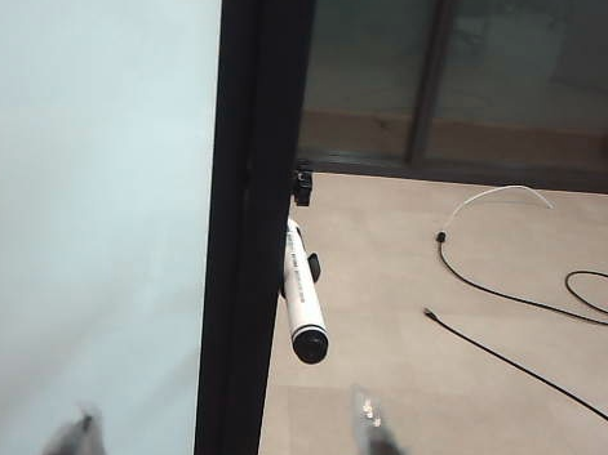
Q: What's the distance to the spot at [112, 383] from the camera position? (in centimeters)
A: I'd estimate 31.9 cm.
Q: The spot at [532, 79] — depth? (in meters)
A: It's about 2.288 m away.
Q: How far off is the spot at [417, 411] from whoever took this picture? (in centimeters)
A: Looks like 134.6 cm.
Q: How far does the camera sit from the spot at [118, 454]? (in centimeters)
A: Around 34.5 cm.
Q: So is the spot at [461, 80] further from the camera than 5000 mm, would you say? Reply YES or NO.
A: NO
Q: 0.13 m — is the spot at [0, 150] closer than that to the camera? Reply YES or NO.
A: NO
